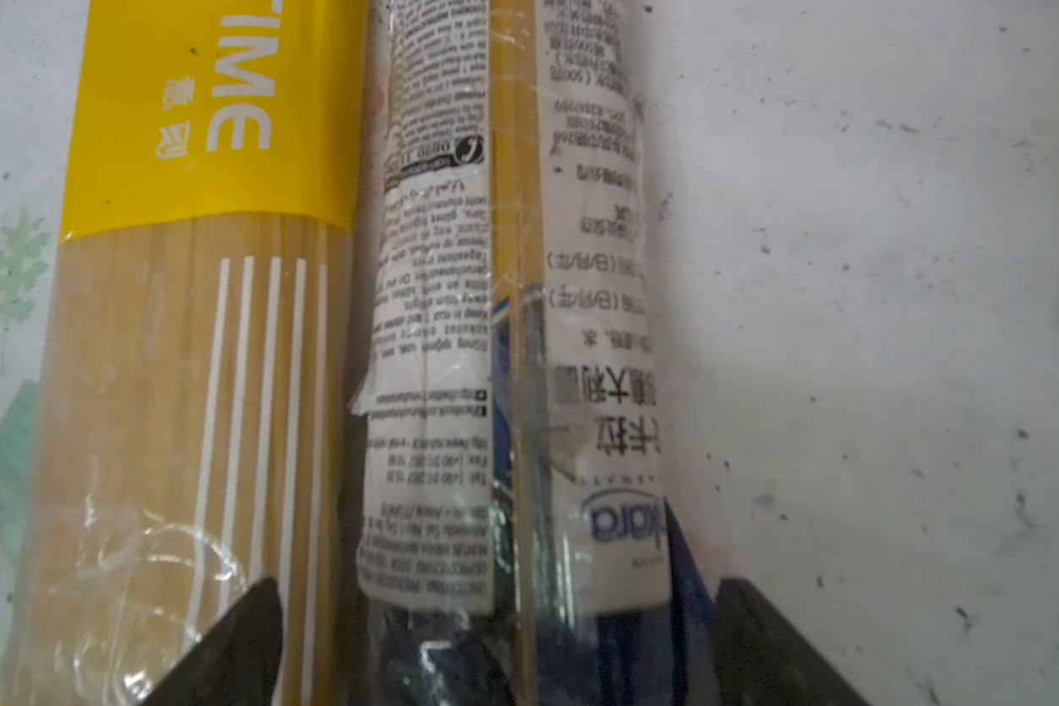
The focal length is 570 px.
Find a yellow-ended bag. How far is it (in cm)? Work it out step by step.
Pixel: (193, 322)
Edges: (57, 263), (350, 280)
Span in the image = √((350 - 57)² + (280 - 263)²) = 293 px
Real span ≈ 6.9 cm
Depth = focal length · real span / span in the image = 570 · 6.9 / 293 = 13.4 cm
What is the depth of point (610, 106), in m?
0.133
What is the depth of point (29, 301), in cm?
17.1
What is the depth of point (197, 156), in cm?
13.9
